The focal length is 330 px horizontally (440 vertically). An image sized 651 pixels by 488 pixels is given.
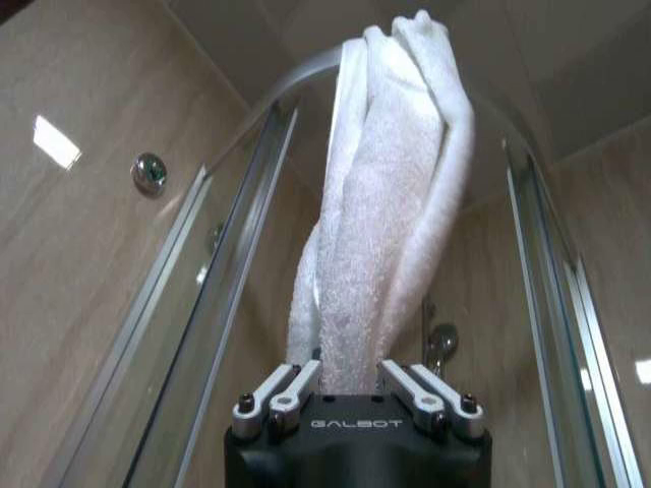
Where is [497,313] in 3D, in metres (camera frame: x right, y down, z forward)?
(0.570, 0.160, 1.104)

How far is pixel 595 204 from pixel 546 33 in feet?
1.407

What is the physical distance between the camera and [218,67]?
4.080 ft

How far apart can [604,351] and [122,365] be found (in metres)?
1.179

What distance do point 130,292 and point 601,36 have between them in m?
1.382

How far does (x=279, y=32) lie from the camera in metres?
1.116

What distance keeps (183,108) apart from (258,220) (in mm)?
682

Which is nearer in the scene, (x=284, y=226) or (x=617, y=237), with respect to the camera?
(x=617, y=237)

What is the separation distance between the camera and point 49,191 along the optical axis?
2.555ft

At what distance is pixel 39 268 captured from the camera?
0.724m

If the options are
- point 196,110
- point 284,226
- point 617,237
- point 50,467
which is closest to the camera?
point 50,467

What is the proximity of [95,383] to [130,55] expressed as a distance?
2.439 ft

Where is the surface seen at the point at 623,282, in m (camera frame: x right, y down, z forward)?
(0.813, 0.067, 0.903)

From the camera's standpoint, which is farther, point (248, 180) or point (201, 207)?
point (201, 207)

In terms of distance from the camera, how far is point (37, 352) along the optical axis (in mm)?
689

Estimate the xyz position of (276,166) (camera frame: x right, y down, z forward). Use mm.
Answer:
(-113, -137, 726)

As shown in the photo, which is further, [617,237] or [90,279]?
[617,237]

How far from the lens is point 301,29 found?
1.094 meters

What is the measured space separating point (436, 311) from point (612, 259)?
0.537 meters

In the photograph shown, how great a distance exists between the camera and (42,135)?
2.619 ft

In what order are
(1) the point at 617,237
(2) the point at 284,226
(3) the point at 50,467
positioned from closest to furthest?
(3) the point at 50,467 < (1) the point at 617,237 < (2) the point at 284,226

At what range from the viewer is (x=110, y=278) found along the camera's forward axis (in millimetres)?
828

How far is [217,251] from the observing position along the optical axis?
619 millimetres
